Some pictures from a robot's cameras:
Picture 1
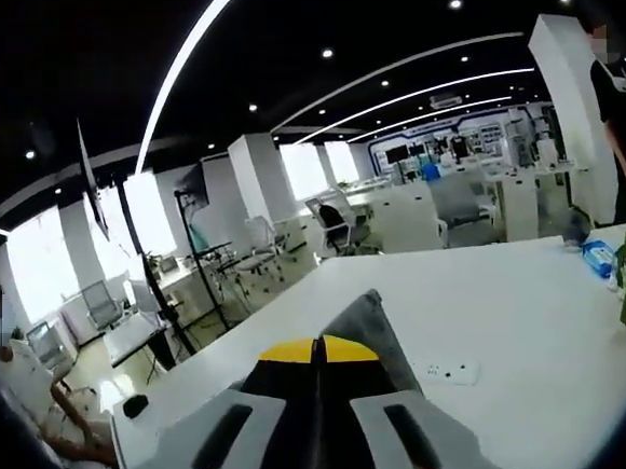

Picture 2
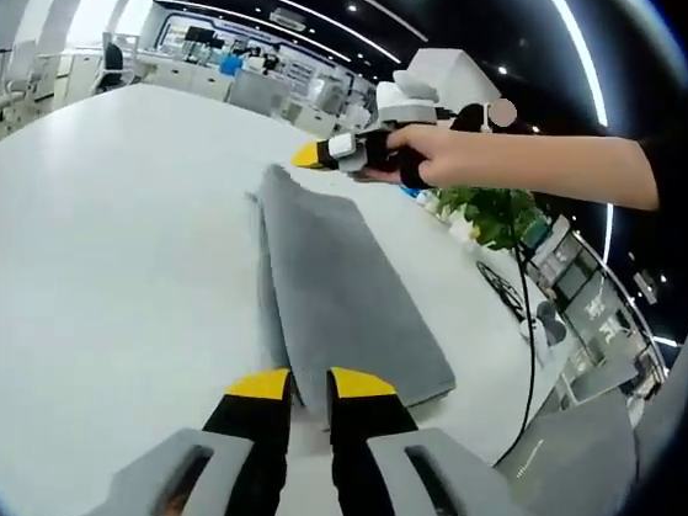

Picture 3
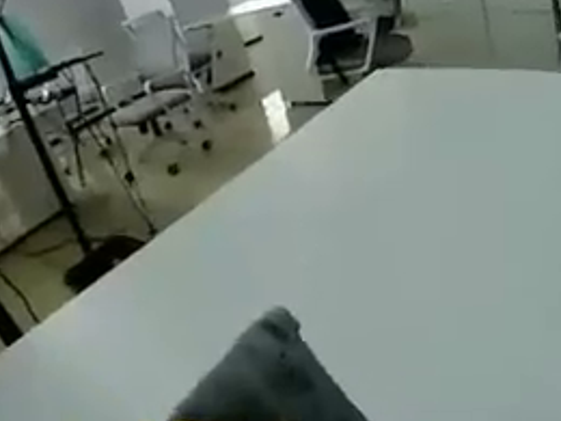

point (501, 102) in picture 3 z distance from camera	2 ft.
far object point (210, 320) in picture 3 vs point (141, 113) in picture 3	Point (141, 113) in picture 3.
